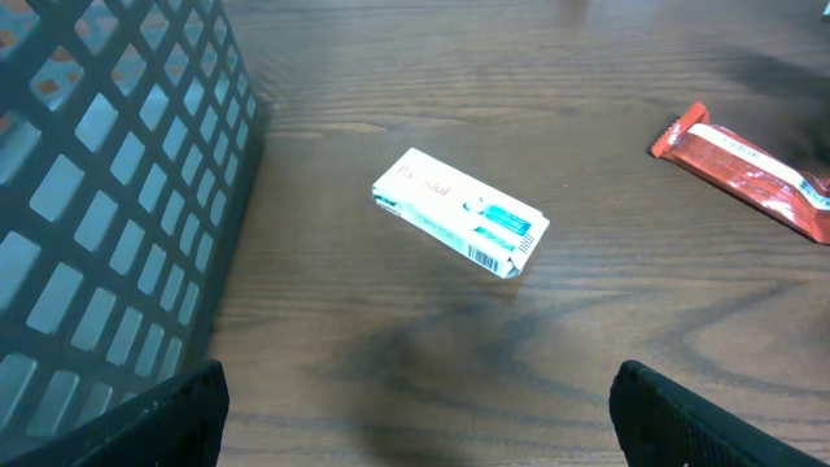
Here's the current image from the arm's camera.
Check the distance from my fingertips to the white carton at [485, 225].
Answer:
215 mm
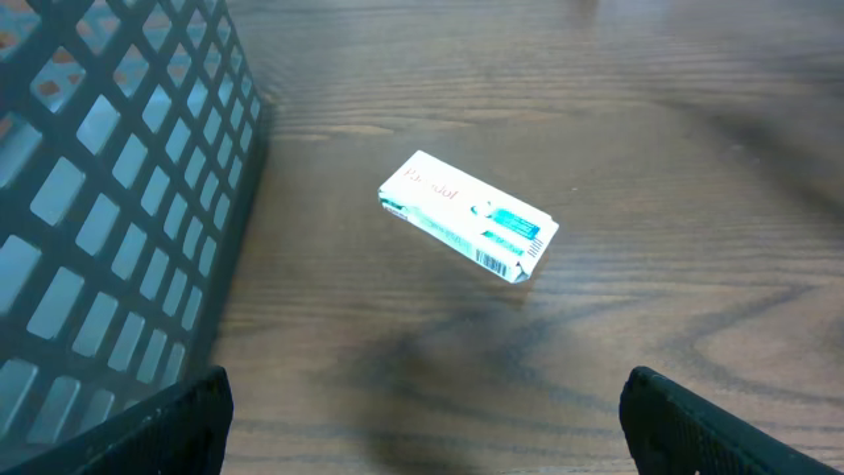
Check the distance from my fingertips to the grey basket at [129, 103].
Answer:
200 mm
